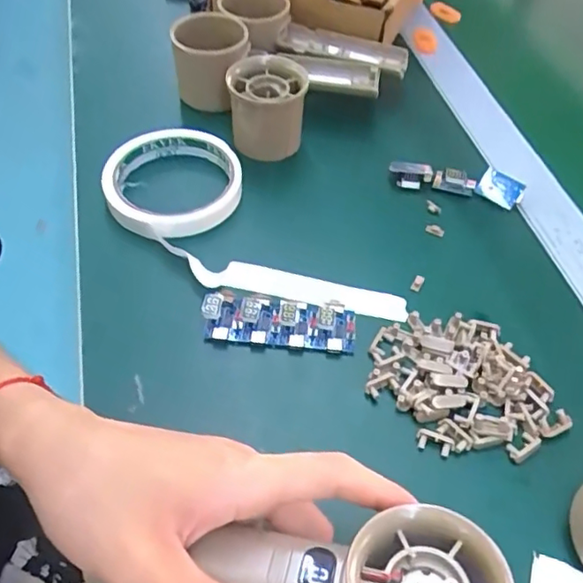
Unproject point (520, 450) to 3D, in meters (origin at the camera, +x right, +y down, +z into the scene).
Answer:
(0.116, 0.081, 0.296)

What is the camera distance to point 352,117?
445mm

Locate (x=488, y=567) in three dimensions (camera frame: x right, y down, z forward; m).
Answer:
(0.071, 0.100, 0.212)

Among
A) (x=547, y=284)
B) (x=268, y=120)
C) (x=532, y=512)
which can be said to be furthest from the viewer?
(x=268, y=120)

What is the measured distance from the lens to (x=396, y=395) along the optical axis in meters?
0.314

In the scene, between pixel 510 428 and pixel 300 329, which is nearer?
pixel 510 428

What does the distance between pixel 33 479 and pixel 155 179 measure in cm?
23.3

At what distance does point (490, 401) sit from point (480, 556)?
11.2cm

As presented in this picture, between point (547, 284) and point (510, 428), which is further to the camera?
point (547, 284)

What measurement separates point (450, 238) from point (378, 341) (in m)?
0.098

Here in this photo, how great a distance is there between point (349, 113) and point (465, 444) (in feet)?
0.861

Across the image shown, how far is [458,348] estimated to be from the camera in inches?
12.78

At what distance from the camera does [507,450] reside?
0.982ft

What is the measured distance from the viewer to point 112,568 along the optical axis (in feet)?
0.679

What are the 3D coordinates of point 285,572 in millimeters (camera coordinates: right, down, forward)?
(-2, 109, 226)

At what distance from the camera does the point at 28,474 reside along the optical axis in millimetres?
234

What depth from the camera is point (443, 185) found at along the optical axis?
1.344ft

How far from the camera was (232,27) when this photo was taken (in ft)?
1.422

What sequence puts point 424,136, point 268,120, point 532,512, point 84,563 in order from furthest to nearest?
point 424,136 > point 268,120 > point 532,512 > point 84,563

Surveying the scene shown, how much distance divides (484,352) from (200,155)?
0.772 ft

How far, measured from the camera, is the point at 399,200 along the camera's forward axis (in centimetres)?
41.0

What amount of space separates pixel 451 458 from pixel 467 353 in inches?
2.34
